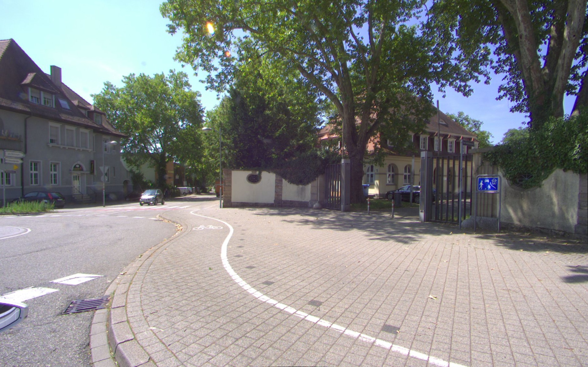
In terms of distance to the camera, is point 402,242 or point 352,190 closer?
point 402,242

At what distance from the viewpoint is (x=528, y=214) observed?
972 cm

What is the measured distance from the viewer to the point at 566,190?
28.4 feet

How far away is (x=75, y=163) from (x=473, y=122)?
5380 cm

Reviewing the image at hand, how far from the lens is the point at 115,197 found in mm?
40520

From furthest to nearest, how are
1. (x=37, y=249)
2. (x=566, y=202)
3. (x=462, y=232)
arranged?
(x=462, y=232)
(x=566, y=202)
(x=37, y=249)

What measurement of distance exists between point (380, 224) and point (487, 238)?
4208 mm

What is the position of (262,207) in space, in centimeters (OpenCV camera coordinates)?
(-229, 130, 2178)

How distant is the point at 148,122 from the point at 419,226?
1548 inches

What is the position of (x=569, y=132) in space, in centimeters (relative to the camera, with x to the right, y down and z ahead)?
(761, -150, 831)

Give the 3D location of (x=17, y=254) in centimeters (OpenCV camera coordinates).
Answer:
(-607, 138, 660)

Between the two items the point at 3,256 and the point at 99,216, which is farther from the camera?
the point at 99,216

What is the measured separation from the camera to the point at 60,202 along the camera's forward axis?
25300mm

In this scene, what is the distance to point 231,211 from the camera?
61.6ft

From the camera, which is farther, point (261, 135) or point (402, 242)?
point (261, 135)

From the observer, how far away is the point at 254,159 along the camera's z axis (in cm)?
2441

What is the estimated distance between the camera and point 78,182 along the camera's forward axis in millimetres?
33210

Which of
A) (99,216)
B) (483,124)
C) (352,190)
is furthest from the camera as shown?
(483,124)

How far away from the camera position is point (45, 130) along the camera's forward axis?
1143 inches

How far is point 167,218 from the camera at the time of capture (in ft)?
47.4

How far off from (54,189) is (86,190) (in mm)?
3882

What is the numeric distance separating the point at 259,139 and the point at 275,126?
5.19 feet

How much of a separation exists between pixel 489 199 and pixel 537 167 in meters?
1.86
